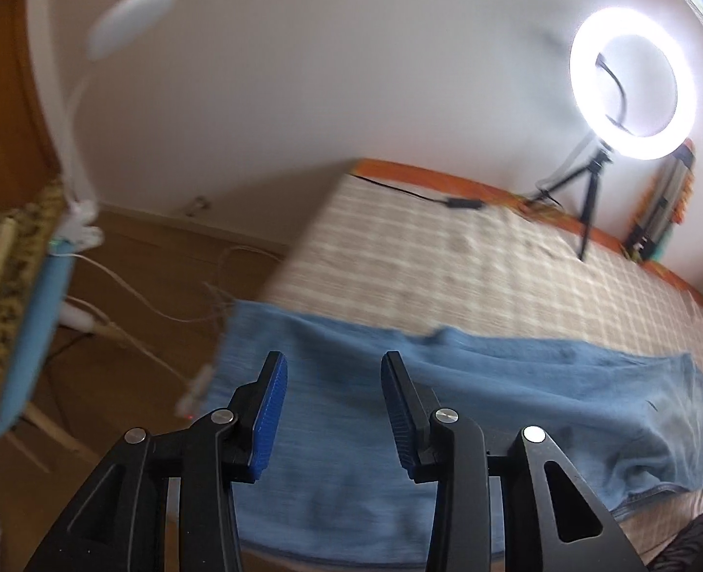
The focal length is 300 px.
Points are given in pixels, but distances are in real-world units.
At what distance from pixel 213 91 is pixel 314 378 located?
0.626 metres

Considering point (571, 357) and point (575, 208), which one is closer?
point (571, 357)

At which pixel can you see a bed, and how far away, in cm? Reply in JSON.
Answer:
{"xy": [462, 260], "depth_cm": 38.0}

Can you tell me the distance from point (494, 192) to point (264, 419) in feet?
1.837

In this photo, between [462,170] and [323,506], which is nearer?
[323,506]

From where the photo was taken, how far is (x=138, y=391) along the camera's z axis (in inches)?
22.04

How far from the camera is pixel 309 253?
0.379m

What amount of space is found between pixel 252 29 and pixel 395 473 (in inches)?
27.20

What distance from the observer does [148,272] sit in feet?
2.536

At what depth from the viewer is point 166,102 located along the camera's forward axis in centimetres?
54.1

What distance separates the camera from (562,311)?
0.329 meters

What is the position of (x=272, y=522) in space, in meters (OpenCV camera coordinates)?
(-0.058, 0.185, 0.176)

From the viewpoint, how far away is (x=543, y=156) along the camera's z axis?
43.6 centimetres

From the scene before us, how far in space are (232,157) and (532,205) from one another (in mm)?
666

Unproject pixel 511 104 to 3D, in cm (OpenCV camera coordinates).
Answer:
(27.7, -30.5, 39.1)

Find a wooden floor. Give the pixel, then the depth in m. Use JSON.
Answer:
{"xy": [145, 269], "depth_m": 0.777}

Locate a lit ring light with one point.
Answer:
(633, 82)

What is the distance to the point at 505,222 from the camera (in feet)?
1.445

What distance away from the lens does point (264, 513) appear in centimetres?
18.1

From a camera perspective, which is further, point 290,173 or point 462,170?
point 290,173

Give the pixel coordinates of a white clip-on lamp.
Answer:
(129, 20)
